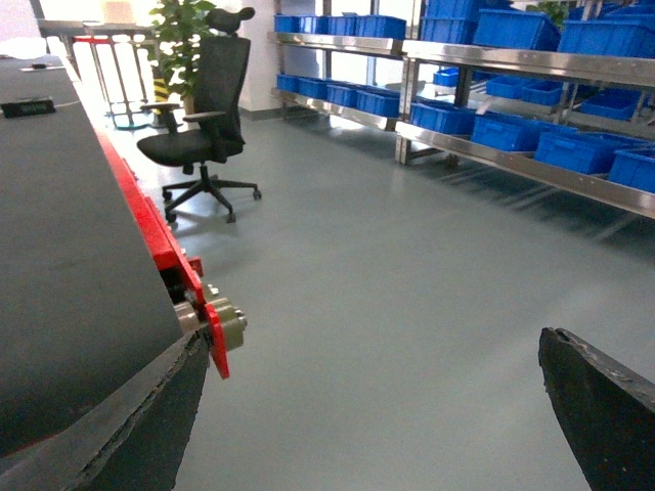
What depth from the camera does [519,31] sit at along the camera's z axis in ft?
7.17

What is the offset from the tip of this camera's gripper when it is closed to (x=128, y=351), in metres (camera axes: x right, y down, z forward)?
(-0.224, 0.077, 0.327)

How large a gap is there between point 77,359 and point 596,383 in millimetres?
458

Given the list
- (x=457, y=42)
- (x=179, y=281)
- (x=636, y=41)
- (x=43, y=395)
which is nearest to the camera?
(x=43, y=395)

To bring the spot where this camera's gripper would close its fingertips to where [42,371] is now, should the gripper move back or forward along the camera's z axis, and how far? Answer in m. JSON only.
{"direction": "forward", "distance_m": 0.294}

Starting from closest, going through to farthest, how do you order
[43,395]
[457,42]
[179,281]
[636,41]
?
1. [43,395]
2. [179,281]
3. [636,41]
4. [457,42]

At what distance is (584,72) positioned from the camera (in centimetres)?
197.1

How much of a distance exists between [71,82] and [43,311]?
1783 millimetres

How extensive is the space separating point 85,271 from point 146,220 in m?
0.16

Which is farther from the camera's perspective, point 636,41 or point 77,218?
point 636,41

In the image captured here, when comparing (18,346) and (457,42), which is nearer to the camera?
(18,346)

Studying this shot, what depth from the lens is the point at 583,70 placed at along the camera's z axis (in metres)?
1.97

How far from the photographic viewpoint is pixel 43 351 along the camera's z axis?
1.342 feet

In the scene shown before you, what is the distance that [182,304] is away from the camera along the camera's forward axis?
1.613 feet

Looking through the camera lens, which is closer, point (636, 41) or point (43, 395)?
point (43, 395)

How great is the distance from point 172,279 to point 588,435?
567mm

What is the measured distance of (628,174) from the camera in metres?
1.99

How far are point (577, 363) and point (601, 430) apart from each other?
0.043 feet

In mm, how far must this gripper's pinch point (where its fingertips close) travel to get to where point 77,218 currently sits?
708

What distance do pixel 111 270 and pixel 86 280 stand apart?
0.102ft

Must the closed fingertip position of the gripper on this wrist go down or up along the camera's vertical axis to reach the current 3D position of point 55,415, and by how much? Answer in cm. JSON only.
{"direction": "down", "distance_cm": 13.1}

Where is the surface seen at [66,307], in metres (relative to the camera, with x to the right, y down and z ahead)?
(-0.302, 0.058, 0.462)

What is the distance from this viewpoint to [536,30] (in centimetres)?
212.8

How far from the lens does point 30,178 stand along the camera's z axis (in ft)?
2.66

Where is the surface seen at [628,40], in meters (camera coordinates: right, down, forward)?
(1.344, -0.985, 1.869)

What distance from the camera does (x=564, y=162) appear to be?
2.26 meters

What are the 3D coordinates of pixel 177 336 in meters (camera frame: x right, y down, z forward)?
(-0.172, 0.089, 0.451)
